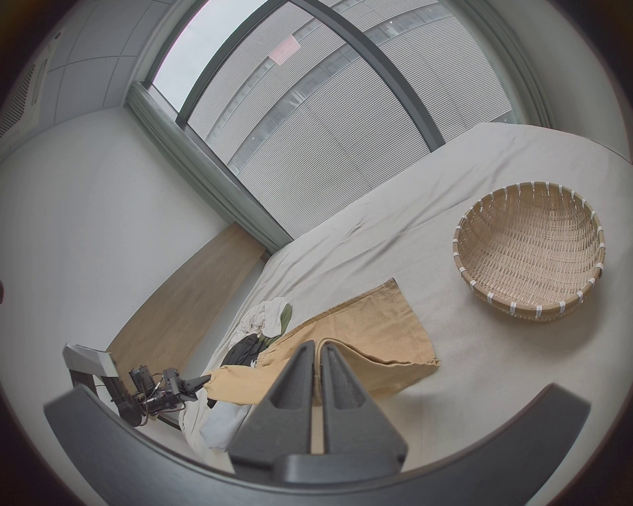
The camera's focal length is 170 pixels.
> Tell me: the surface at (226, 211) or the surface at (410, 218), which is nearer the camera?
the surface at (410, 218)
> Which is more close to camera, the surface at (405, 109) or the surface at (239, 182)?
the surface at (405, 109)
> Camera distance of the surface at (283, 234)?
4.8 feet
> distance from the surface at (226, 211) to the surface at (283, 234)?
1.8 feet
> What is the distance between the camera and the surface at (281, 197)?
4.5 feet
